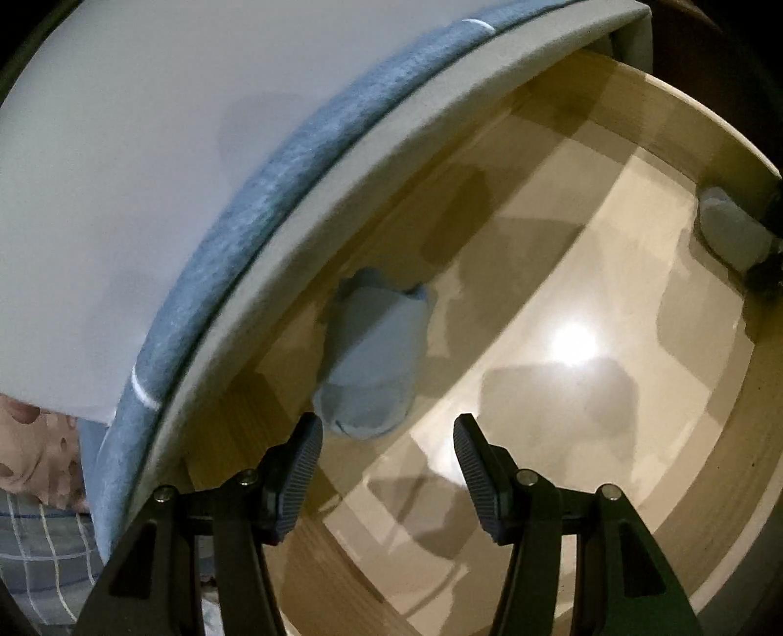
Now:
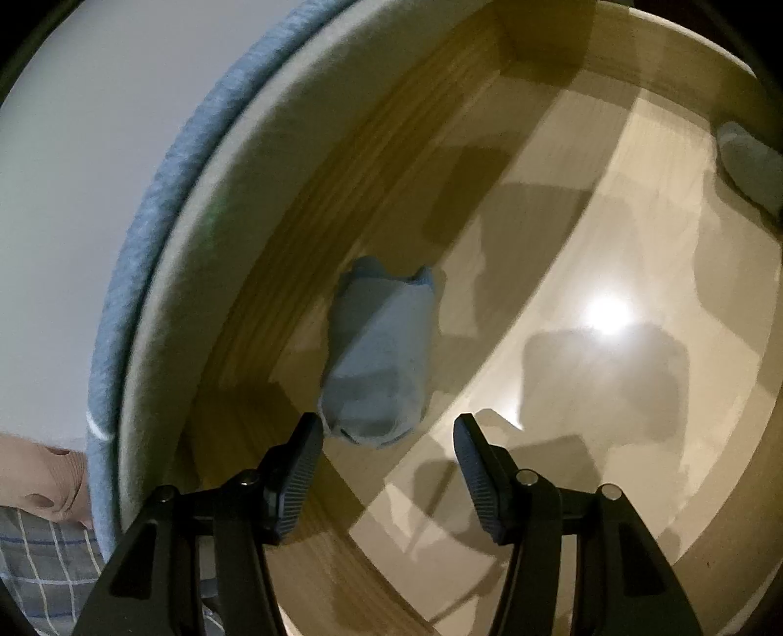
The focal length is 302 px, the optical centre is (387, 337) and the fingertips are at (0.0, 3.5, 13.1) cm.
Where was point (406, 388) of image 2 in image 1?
[399, 388]
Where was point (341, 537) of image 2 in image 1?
[316, 525]
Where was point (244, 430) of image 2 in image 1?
[231, 420]
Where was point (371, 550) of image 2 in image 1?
[346, 539]
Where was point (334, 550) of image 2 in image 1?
[308, 536]
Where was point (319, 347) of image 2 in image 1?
[308, 347]
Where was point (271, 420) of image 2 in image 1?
[259, 410]
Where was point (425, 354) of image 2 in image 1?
[416, 360]
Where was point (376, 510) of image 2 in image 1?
[353, 501]
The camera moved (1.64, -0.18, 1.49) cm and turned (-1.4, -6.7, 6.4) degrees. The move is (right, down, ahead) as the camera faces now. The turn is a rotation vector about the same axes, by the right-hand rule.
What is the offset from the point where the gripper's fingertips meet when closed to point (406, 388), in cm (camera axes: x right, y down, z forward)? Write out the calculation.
In image 1: (399, 388)
Lens distortion: small
Corrected for the turn = (399, 388) rotated by (1.4, 6.7, -6.4) degrees = (440, 377)
Shift in x = 440 − 406 = 34 px
Pixels from centre = 440 − 387 = 53 px
Depth = (focal length × move right − pixels from centre × move ahead) / shift = (302 × 1.64 − 53 × 1.49) / 34 = (495.28 − 78.97) / 34 = 416.31 / 34 = 12.2 cm
Right of the camera = (x − centre x) × depth / focal length = (406 − 387) × 12.2 / 302 = 0.8 cm
Down from the camera = (y − centre y) × depth / focal length = (388 − 337) × 12.2 / 302 = 2.1 cm
From the fingertips = (right, down, depth) − fingertips = (0.8, 2.1, 12.2) − (0.0, 3.5, 13.1) = (0.8, -1.4, -0.9) cm
Between the fingers? maybe
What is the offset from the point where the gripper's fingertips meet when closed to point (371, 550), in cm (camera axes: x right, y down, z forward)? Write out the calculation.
In image 1: (346, 539)
Lens distortion: large, but it has little effect on this depth
Corrected for the turn = (346, 539) rotated by (1.4, 6.7, -6.4) degrees = (404, 529)
Shift in x = 404 − 371 = 33 px
Pixels from centre = 404 − 387 = 17 px
Depth = (focal length × move right − pixels from centre × move ahead) / shift = (302 × 1.64 − 17 × 1.49) / 33 = (495.28 − 25.33) / 33 = 469.95 / 33 = 14.2 cm
Right of the camera ≈ -0.9 cm
Down from the camera ≈ 12.2 cm
From the fingertips = (right, down, depth) − fingertips = (-0.9, 12.2, 14.2) − (0.0, 3.5, 13.1) = (-0.9, 8.7, 1.1) cm
Between the fingers? no
